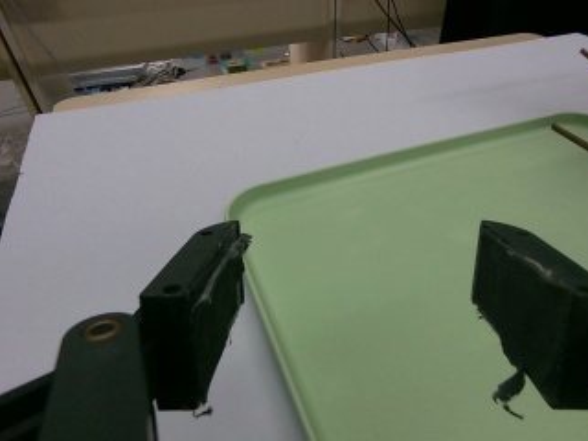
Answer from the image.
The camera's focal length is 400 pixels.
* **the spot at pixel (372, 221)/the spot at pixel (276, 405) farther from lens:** spot at pixel (372, 221)
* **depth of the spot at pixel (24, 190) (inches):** 13.8
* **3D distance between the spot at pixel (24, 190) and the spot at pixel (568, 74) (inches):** 24.4
